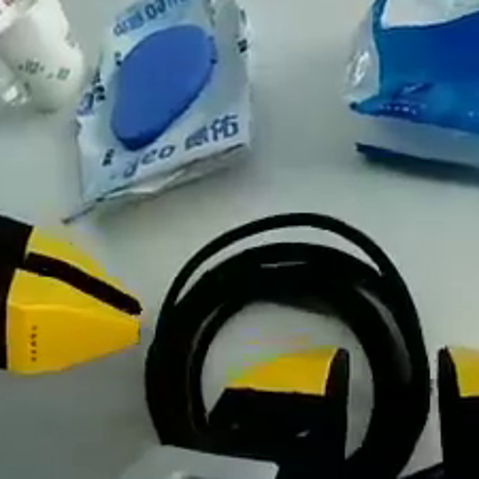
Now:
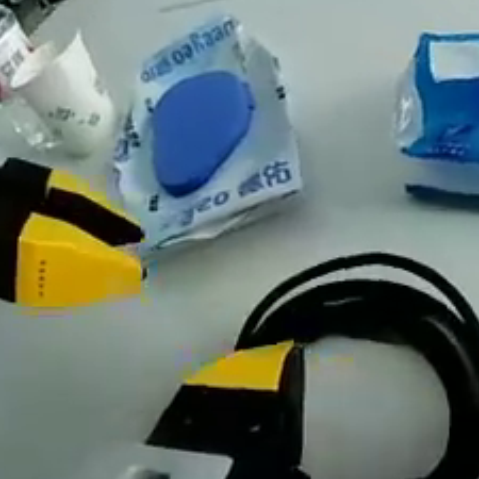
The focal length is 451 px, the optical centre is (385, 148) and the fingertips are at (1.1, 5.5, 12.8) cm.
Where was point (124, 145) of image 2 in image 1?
[89, 99]
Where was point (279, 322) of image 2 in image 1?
[207, 286]
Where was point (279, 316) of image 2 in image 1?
[207, 279]
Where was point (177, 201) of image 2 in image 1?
[128, 154]
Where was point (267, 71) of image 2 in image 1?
[233, 24]
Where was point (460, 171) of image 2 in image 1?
[415, 132]
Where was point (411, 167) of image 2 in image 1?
[364, 125]
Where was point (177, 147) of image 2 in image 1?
[136, 100]
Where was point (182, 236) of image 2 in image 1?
[125, 189]
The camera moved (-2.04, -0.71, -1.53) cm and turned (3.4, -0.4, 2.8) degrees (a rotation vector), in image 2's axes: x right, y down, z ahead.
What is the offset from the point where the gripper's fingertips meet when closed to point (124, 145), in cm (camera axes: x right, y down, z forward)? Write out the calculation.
Same point in image 1: (89, 99)
Lens distortion: too large to triangulate
Estimated depth ≈ 28.5 cm
Right of the camera ≈ -18.8 cm
Down from the camera ≈ -0.2 cm
Offset = (right, down, depth) − fingertips = (-18.8, -0.2, 28.5) − (1.1, 5.5, 12.8) = (-19.9, -5.7, 15.7) cm
Would the fingertips close on that exact spot? no
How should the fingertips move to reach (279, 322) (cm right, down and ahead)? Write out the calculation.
Same point in image 1: (207, 286)
Lens distortion: too large to triangulate
Estimated depth ≈ 17.6 cm
Right of the camera ≈ -4.4 cm
Down from the camera ≈ 7.4 cm
Offset = (right, down, depth) − fingertips = (-4.4, 7.4, 17.6) − (1.1, 5.5, 12.8) = (-5.5, 1.9, 4.8) cm
Would the fingertips close on that exact spot? no
